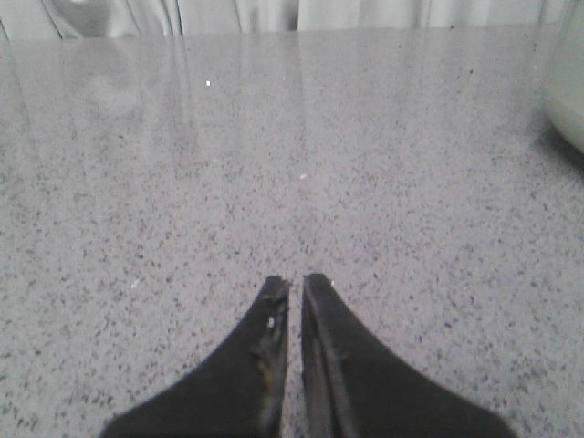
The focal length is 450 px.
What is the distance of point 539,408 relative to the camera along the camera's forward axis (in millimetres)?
147

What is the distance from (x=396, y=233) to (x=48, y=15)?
0.586 meters

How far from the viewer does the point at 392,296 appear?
0.624 feet

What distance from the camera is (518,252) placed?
21.3cm

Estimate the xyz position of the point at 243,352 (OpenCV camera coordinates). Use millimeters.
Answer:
(-8, 26, 77)

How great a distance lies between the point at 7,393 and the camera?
0.511 feet

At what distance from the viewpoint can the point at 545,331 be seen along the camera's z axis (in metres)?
0.173

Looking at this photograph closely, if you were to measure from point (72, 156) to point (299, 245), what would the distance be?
18.5cm

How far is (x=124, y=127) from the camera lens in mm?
350

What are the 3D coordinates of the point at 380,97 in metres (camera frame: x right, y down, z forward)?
(0.077, -0.091, 0.397)

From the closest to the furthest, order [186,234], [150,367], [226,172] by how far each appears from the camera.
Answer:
[150,367], [186,234], [226,172]

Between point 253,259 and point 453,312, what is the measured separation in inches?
3.55

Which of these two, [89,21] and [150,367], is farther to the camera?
[89,21]

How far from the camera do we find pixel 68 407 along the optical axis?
0.151 m

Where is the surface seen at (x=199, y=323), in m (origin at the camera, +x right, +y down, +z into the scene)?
(-0.037, 0.049, 0.180)

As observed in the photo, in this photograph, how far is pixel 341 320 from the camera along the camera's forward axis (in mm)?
88

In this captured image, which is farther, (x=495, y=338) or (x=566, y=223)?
(x=566, y=223)

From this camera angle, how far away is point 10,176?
11.31 inches

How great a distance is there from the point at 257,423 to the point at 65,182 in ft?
0.866

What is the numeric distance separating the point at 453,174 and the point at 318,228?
10.0 centimetres

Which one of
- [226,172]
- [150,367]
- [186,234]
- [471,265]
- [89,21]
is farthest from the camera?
[89,21]

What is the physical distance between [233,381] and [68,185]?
0.812ft

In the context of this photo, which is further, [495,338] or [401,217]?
[401,217]
